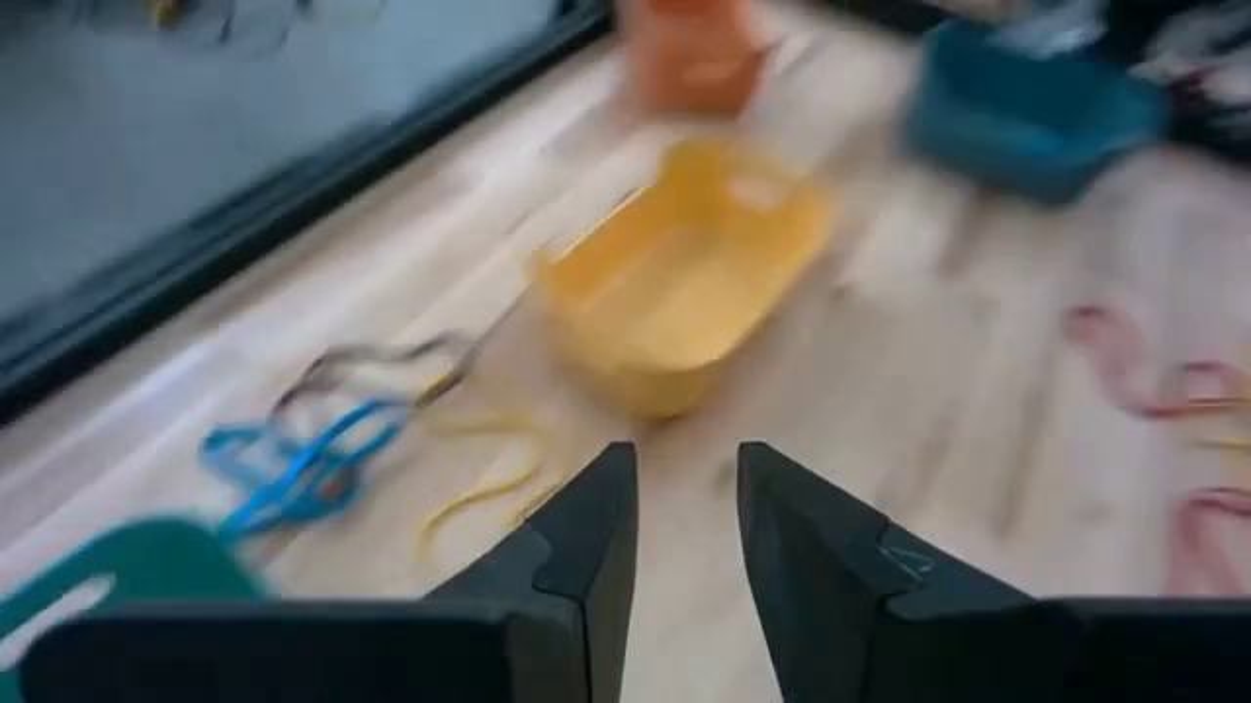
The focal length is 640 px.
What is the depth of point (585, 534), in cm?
7.2
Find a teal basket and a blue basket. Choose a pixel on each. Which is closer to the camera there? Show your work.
Teal basket: at (159, 559), depth ~ 21.2 cm
Blue basket: at (1027, 120), depth ~ 48.7 cm
Compare the depths: 21.2 < 48.7
Closer: teal basket
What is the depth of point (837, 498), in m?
0.08
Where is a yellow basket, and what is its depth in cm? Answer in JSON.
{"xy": [657, 293], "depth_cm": 35.9}
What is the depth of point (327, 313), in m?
0.33
